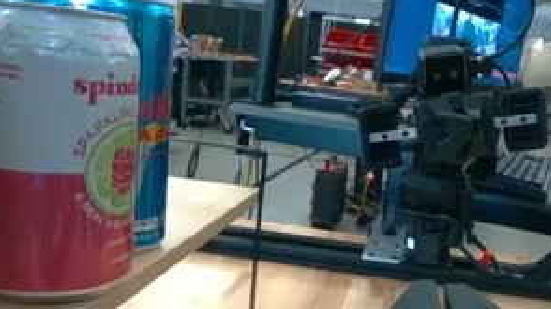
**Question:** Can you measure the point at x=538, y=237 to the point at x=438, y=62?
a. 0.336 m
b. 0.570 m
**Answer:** b

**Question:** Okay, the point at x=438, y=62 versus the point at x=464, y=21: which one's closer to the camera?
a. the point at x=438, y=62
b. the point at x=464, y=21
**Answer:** a

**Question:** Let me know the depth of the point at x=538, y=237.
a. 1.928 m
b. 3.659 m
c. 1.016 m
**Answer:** c

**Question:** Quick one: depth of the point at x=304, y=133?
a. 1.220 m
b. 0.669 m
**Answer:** a

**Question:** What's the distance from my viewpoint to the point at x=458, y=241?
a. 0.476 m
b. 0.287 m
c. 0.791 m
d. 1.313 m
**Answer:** c

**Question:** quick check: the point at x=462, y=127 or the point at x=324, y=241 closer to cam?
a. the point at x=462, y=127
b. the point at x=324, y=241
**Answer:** a

